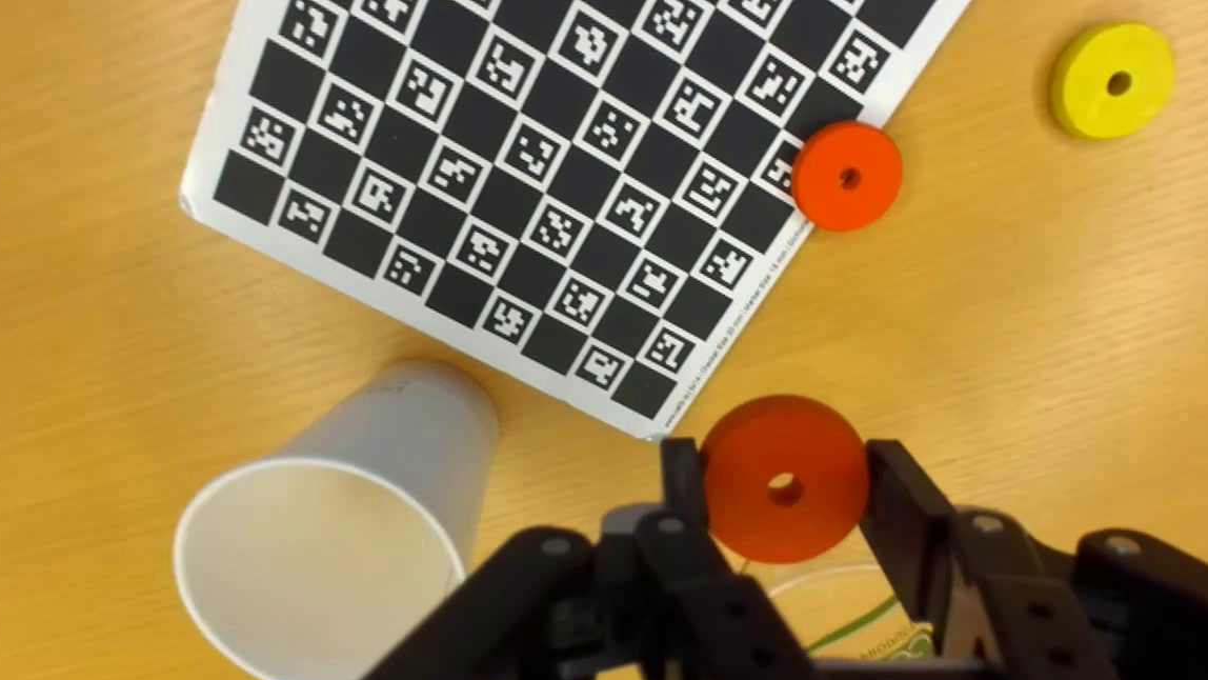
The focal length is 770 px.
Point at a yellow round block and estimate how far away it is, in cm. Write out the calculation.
Location: (1115, 66)
Endpoints: (1052, 81), (1173, 81)
Size in pixels = 1173 - 1052 = 121 px
Physical size: about 3.8 cm
Depth = focal length * physical size / size in pixels = 770 * 3.8 / 121 = 24.2 cm
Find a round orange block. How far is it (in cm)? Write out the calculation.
Location: (848, 161)
Endpoints: (822, 226), (871, 127)
Size in pixels = sqrt((871 - 822)^2 + (226 - 127)^2) = 110 px
Physical size: about 3.5 cm
Depth = focal length * physical size / size in pixels = 770 * 3.5 / 110 = 24.5 cm
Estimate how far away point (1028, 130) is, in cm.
26.8
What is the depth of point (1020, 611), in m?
0.10
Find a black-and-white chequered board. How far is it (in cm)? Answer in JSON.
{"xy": [502, 161], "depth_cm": 26.7}
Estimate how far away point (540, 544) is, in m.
0.12
